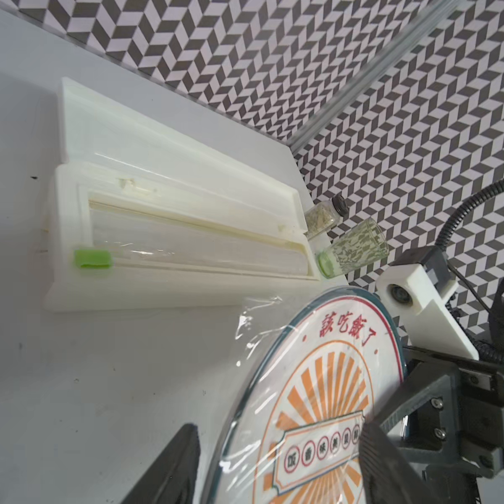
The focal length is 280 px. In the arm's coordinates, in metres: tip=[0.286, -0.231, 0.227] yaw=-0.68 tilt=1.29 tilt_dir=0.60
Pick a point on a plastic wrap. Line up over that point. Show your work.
Plastic wrap: pixel (321, 361)
Going straight down, the gripper lands at: (220, 427)
Error right in the image ≈ 0.055 m
Error up in the image ≈ 0.035 m
Image right, in the arm's axes = (cos(yaw), sin(yaw)) = (cos(-0.68), sin(-0.68)) = (0.778, -0.629)
Image up, in the arm's axes = (-sin(yaw), cos(yaw)) = (0.629, 0.778)
Move = error right × image right + error up × image up = 0.055 × (0.778, -0.629) + 0.035 × (0.629, 0.778) = (0.065, -0.007) m
New position = tip + move = (0.286, -0.231) + (0.065, -0.007) = (0.351, -0.238) m
Distance to move = √(0.065² + (-0.007)²) = 0.065 m
Lined up already (within 0.02 m)? 0.065 ≥ 0.02, so no
